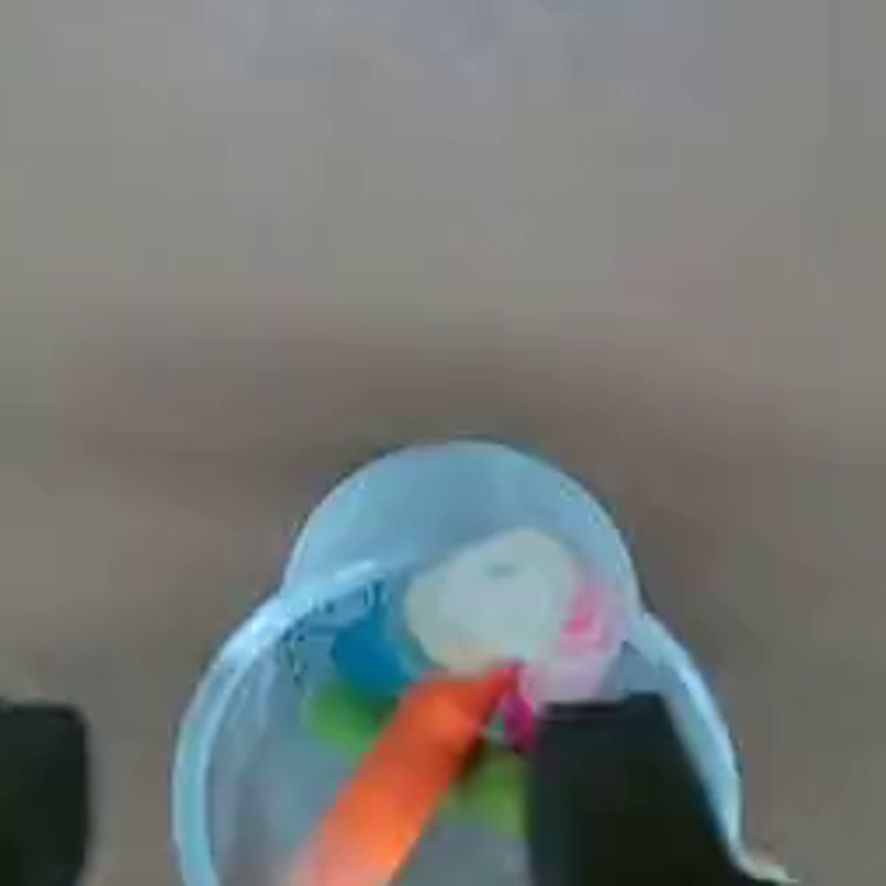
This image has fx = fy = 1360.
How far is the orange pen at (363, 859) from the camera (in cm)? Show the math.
Real size ≈ 1.5 cm
Endpoints: (316, 829), (392, 878)
Apparent size = √((392 - 316)² + (878 - 829)²) = 90 px
Distance = focal length · real size / apparent size = 1360 · 1.5 / 90 = 22.7 cm
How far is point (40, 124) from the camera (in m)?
0.300
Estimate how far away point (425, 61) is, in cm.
29.4
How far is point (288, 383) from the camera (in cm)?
30.4
